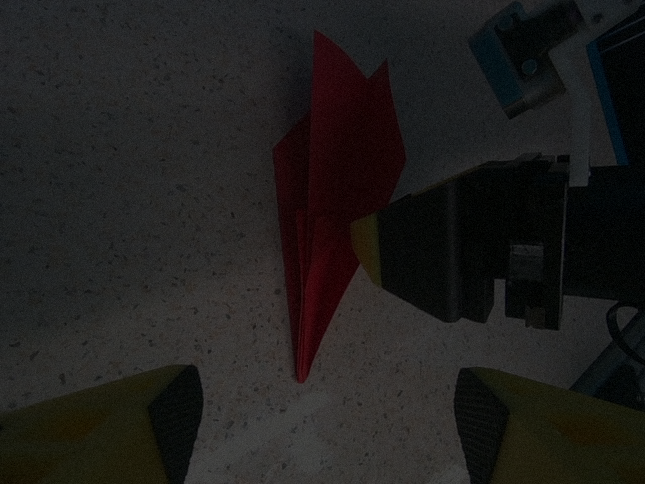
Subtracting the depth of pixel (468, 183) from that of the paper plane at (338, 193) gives 0.084 m.
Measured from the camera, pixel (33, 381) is 0.153 m away.
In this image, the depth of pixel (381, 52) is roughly 0.294 m.
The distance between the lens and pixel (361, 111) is 0.248 m.
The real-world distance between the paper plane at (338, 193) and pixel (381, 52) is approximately 0.131 m.
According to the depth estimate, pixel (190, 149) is 0.202 m from the camera.
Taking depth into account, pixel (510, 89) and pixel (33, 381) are 0.220 m apart.
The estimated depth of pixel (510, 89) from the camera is 0.153 m.
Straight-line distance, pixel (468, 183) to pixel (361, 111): 0.117 m.
